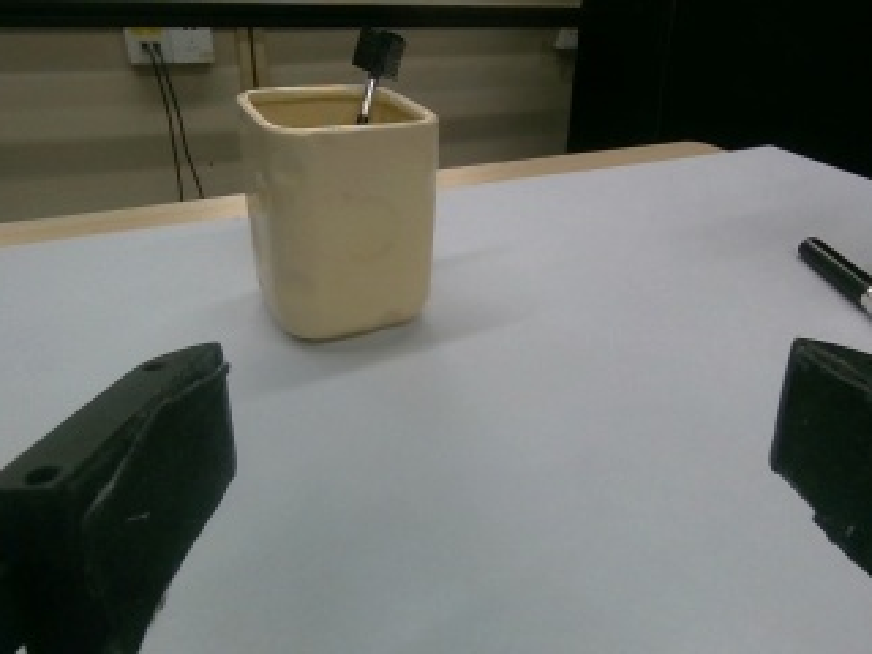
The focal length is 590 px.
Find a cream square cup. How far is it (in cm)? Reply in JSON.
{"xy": [341, 175], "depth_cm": 25.4}
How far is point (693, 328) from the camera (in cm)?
33.7
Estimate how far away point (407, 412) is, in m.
0.263
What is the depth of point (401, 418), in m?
0.260
